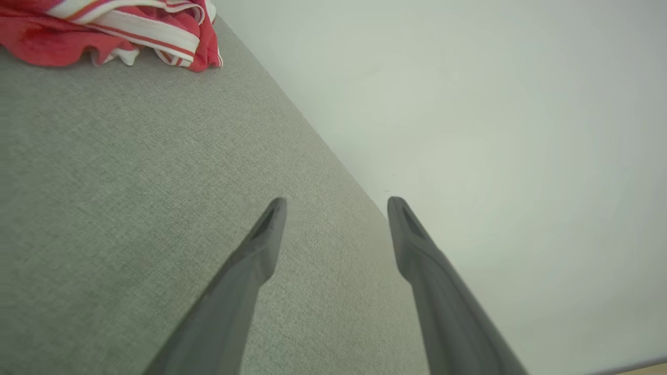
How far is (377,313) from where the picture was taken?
29.4 cm

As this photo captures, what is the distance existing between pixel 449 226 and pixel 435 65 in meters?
0.420

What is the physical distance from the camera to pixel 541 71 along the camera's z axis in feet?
1.586

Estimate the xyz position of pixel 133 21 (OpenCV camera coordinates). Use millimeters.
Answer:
(-141, -124, 164)

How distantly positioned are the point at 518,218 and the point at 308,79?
2.122ft

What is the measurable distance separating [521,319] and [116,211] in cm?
117.0

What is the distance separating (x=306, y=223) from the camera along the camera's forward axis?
0.873ft

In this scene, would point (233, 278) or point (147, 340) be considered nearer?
point (233, 278)

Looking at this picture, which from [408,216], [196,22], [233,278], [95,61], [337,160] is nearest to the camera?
[233,278]

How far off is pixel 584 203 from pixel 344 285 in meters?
0.734

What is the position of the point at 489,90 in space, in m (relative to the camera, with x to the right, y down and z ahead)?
(0.324, -0.226, 0.511)

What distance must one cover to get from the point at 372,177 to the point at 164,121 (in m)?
0.507

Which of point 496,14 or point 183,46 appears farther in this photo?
point 496,14

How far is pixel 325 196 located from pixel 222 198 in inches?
5.88

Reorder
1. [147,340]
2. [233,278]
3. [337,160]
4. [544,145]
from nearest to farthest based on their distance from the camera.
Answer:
1. [233,278]
2. [147,340]
3. [337,160]
4. [544,145]

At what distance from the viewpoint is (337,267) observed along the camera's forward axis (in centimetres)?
27.2

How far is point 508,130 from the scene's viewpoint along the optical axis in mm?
549

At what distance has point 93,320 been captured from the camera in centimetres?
11.4

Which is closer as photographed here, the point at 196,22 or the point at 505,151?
the point at 196,22

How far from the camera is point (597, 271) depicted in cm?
73.0

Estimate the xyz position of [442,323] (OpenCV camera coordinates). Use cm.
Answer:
(2.6, 3.0, 5.8)

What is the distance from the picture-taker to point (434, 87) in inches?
20.36

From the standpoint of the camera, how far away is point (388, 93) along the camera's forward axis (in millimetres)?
530
